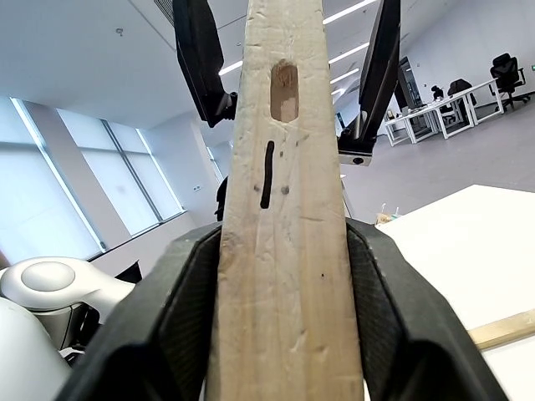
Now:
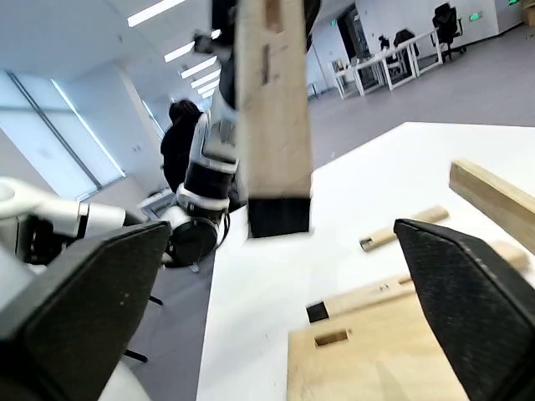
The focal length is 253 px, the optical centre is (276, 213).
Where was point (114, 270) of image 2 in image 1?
on the gripper
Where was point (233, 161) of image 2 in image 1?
hidden
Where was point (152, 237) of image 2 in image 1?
on the gripper
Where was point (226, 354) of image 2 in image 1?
out of view
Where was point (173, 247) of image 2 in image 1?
hidden
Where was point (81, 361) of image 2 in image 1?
on the gripper
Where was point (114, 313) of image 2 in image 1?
on the gripper
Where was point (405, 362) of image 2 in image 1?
out of view
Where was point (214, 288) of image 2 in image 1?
hidden
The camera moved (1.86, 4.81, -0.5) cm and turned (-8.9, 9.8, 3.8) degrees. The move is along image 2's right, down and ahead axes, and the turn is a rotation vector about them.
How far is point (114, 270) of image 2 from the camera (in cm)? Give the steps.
Same point in image 1: it moves with the camera, so can't triangulate
Depth by eye ≈ 6.7 cm
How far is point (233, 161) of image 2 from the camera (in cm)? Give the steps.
Same point in image 1: hidden, so can't triangulate
Depth by eye ≈ 31.1 cm
